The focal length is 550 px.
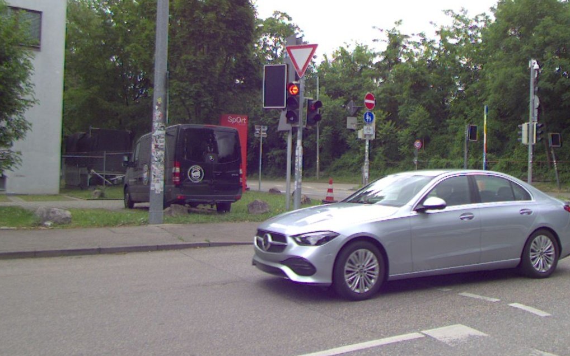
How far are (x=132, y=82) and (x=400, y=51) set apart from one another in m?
23.3

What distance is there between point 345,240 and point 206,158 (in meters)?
8.37

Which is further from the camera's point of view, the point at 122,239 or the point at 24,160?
the point at 24,160

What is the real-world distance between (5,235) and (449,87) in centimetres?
4293

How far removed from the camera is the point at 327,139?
55683 millimetres

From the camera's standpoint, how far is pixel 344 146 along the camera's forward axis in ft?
182

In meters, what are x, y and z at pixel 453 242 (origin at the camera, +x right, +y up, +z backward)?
(2.07, -0.76, -6.80)

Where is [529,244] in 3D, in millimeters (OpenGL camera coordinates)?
(3262, -853, -7382)

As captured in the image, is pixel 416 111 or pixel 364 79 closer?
pixel 416 111

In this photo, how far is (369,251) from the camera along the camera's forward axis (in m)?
6.29

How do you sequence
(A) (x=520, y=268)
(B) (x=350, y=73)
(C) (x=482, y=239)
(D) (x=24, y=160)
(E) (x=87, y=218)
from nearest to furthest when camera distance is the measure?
(C) (x=482, y=239), (A) (x=520, y=268), (E) (x=87, y=218), (D) (x=24, y=160), (B) (x=350, y=73)

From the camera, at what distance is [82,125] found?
33.9 metres

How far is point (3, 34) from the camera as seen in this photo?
1417 centimetres

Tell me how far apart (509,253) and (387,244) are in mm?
2007

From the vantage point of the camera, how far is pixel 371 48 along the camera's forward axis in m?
58.2

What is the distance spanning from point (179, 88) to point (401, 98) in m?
30.2

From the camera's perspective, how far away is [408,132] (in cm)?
4845

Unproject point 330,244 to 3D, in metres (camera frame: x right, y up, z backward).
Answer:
(0.54, -0.75, -6.54)

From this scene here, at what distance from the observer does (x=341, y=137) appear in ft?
200

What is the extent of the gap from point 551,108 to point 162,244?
32.2m

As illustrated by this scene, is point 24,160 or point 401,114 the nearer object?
point 24,160

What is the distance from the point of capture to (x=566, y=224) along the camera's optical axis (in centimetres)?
760

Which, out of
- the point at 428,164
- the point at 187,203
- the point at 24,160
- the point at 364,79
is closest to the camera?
the point at 187,203
